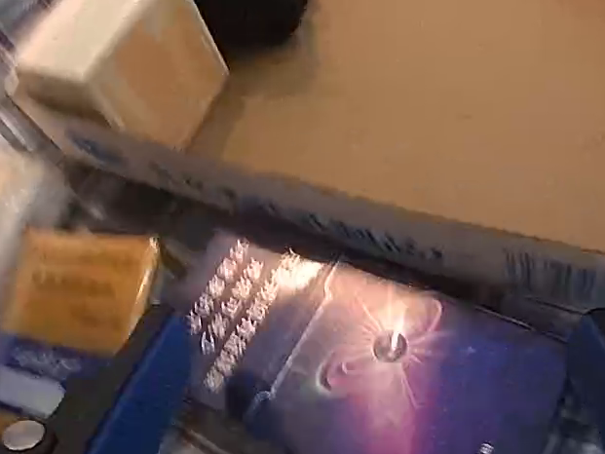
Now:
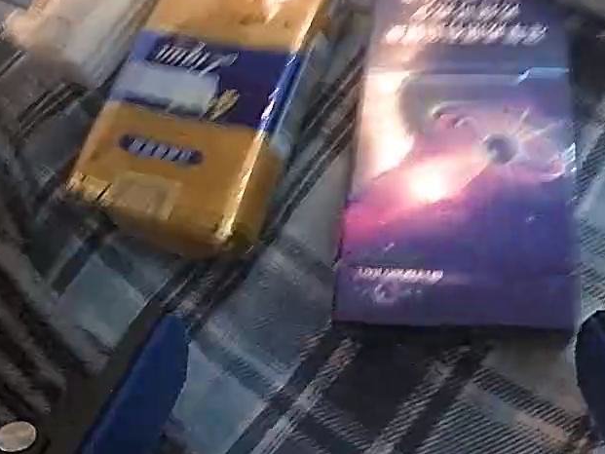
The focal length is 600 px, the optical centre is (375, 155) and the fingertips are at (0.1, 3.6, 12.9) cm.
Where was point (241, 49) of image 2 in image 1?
[81, 353]
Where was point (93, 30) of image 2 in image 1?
out of view
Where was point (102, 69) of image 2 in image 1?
out of view
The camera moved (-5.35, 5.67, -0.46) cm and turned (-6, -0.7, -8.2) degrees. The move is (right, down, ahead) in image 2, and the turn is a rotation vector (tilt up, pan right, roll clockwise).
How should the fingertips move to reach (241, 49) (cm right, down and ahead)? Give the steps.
Match in image 1: (81, 353)
Lens distortion: too large to triangulate
Depth by eye ≈ 15.5 cm
Right of the camera ≈ -3.6 cm
Down from the camera ≈ -2.8 cm
Offset = (right, down, depth) - fingertips = (-3.6, -2.8, 15.5) - (0.1, 3.6, 12.9) = (-3.7, -6.4, 2.6) cm
Would the fingertips close on that exact spot? no
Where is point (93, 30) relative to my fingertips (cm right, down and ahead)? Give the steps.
Match in image 1: out of view, so can't triangulate
Depth by eye ≈ 16.6 cm
Right of the camera ≈ -8.6 cm
Down from the camera ≈ -3.8 cm
Offset = (right, down, depth) - fingertips = (-8.6, -3.8, 16.6) - (0.1, 3.6, 12.9) = (-8.7, -7.4, 3.7) cm
Would the fingertips close on that exact spot? no
